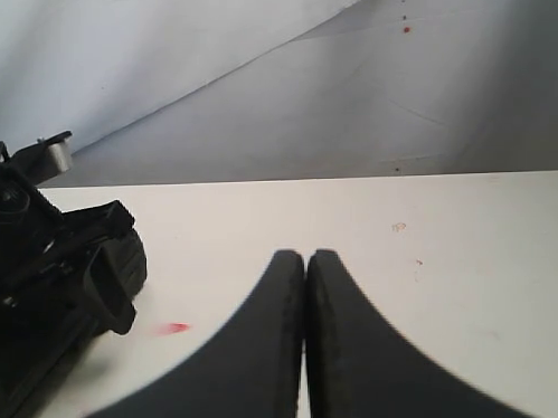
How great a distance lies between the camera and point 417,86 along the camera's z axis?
35.23 inches

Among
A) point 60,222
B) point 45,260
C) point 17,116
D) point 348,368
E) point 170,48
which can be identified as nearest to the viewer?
point 348,368

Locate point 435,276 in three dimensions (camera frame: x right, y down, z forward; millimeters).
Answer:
(142, 61, 504)

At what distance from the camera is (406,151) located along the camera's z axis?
957mm

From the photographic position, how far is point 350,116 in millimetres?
935

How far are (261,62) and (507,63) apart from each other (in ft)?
1.299

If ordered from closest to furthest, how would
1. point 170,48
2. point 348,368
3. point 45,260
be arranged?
point 348,368 < point 45,260 < point 170,48

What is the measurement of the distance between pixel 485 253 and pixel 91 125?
0.712m

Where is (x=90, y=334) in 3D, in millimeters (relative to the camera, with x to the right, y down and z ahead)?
(-148, 98, 451)

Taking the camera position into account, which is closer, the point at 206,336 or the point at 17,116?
the point at 206,336

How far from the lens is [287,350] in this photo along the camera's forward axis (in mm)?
78

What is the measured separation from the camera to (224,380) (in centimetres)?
6.9

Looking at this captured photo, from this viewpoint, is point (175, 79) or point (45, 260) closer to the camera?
point (45, 260)

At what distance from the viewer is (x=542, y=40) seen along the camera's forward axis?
832mm

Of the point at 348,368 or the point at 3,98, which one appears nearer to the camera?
the point at 348,368

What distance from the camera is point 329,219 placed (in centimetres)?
61.0

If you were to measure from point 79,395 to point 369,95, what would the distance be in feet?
2.169

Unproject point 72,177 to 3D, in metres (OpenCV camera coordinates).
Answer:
(-0.385, -0.061, 1.044)

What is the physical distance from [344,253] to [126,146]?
588 mm

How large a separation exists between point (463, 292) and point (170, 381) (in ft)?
1.479

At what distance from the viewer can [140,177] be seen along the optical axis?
103.3cm

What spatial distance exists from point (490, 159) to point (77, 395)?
30.27 inches

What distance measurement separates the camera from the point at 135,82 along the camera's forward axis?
0.923m
